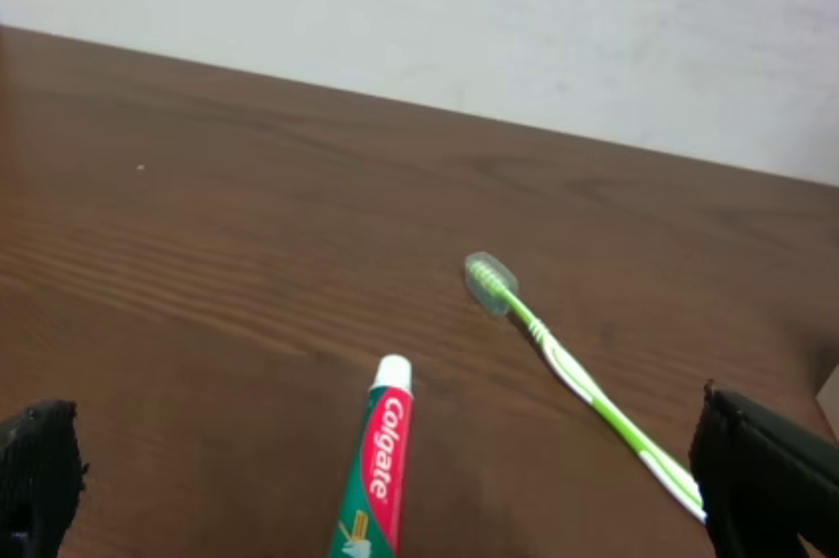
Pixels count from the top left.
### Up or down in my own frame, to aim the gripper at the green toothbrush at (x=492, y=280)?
It's down in the gripper's frame.

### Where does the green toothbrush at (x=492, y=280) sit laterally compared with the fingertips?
I'd say 2.6in right.

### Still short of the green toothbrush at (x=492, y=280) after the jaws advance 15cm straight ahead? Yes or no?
yes

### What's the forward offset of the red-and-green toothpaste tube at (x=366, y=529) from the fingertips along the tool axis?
Close to 3.5in.

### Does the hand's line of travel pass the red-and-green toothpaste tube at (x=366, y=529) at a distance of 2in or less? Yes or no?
no

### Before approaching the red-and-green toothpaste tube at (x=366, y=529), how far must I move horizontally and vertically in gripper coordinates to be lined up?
Move the gripper 0.1in left and 5.5in down.

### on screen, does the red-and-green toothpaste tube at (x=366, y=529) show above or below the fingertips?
In the photo, the red-and-green toothpaste tube at (x=366, y=529) is below the fingertips.

